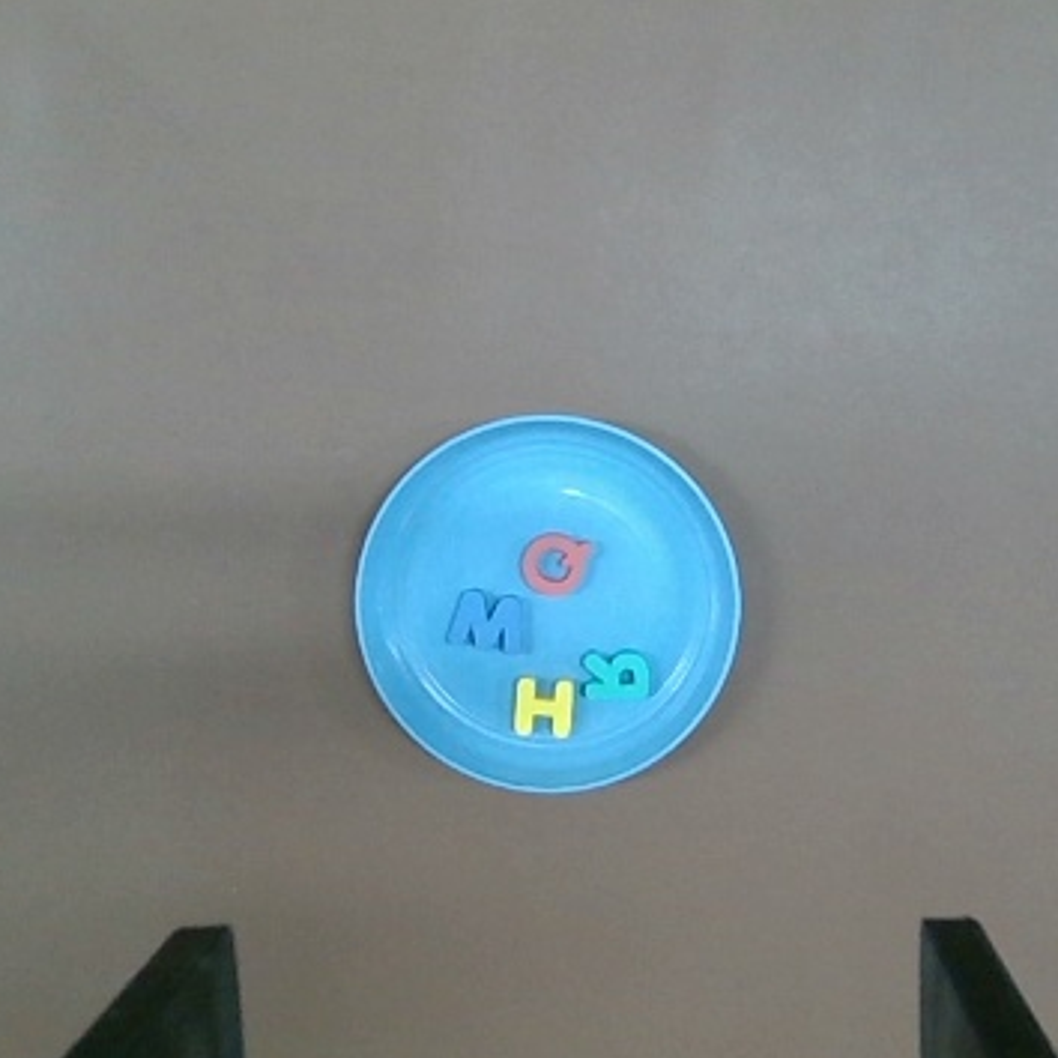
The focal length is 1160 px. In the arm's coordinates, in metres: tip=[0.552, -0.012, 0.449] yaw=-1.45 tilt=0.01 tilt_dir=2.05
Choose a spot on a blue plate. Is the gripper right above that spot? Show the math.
Blue plate: at (667, 542)
Spot straight below the gripper: (642, 527)
Offset right in the picture: about 0.014 m
Offset up in the picture: about -0.008 m
Picture right, in the arm's axes = (cos(yaw), sin(yaw)) = (cos(-1.45), sin(-1.45)) = (0.121, -0.993)
Picture up, in the arm's axes = (-sin(yaw), cos(yaw)) = (0.993, 0.121)
Move = offset right * picture right + offset up * picture up = 0.014 * (0.121, -0.993) + (-0.008) * (0.993, 0.121) = (-0.006, -0.015) m
Target = tip + move = (0.552, -0.012) + (-0.006, -0.015) = (0.546, -0.027) m
Length of the move = sqrt((-0.006)^2 + (-0.015)^2) = 0.016 m
Lined up (within 0.02 m)? 0.016 < 0.02, so yes
